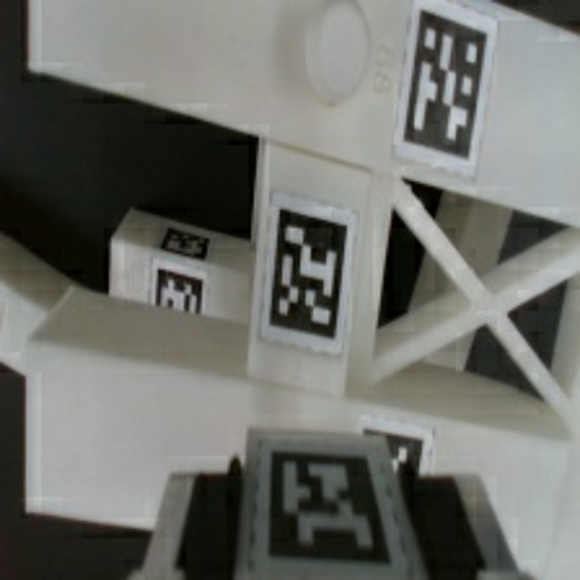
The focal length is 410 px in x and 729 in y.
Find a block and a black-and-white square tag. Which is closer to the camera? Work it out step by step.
Block: pixel (156, 260), depth ~ 18.4 cm
Black-and-white square tag: pixel (449, 47), depth ~ 11.6 cm
Depths: 11.6 < 18.4
Closer: black-and-white square tag
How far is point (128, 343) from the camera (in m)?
0.12
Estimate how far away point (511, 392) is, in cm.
14.9
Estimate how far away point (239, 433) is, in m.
0.12
